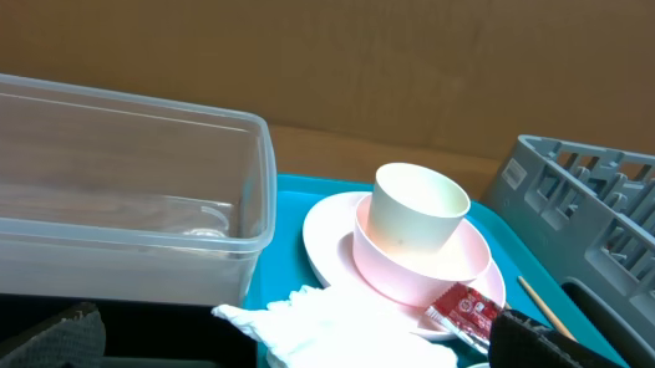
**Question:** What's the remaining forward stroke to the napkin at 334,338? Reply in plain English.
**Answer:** Approx. 106 mm.

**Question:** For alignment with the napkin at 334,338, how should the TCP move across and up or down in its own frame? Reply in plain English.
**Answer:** I'd say 22 mm to the right and 119 mm down.

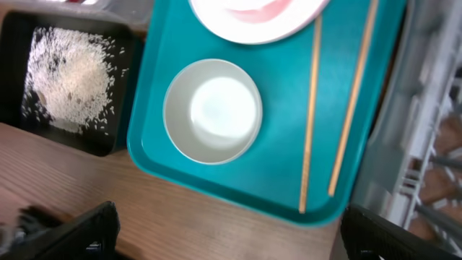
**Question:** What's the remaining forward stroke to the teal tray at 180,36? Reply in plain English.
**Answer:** Approx. 285 mm.

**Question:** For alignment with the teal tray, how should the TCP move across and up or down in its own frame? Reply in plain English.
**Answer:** I'd say 70 mm to the left and 53 mm up.

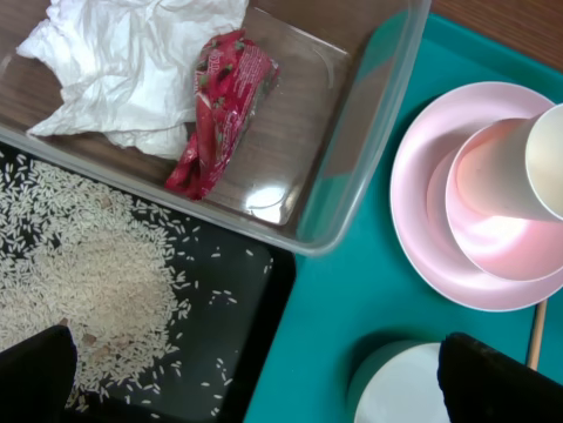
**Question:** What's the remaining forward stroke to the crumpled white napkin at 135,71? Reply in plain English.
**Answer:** Approx. 207 mm.

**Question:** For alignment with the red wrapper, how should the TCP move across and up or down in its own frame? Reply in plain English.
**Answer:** I'd say 22 mm to the left and 22 mm up.

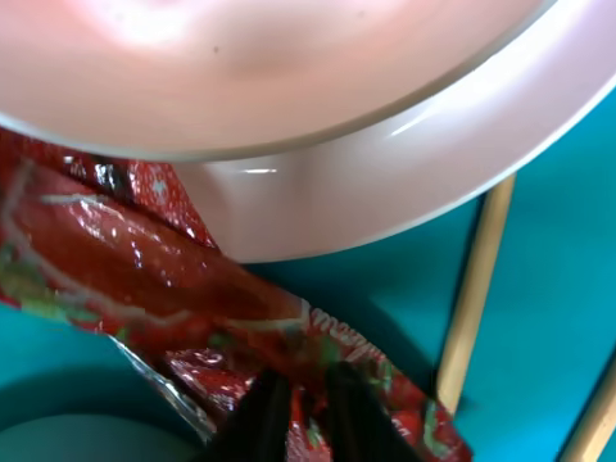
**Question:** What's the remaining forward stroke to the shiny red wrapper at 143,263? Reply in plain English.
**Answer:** Approx. 9 mm.

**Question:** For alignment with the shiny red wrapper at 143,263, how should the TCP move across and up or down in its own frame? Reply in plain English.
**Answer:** I'd say 36 mm to the left and 25 mm up.

